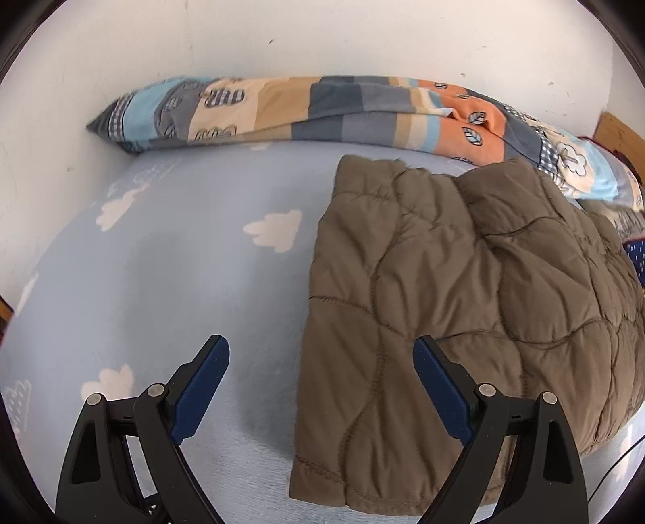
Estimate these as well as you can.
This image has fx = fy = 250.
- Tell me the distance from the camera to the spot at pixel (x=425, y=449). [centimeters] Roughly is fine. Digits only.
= 9
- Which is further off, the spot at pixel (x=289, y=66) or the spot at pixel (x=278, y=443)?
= spot at pixel (x=289, y=66)
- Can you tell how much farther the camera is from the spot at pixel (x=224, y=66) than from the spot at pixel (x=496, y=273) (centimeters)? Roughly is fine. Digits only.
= 56
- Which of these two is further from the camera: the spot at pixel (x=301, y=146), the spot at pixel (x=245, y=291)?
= spot at pixel (x=301, y=146)
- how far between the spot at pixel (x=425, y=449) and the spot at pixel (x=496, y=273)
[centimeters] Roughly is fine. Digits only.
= 12
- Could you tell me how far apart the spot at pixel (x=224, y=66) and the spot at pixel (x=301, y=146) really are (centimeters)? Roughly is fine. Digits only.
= 69
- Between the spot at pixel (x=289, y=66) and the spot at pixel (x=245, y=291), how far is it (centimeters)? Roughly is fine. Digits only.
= 90
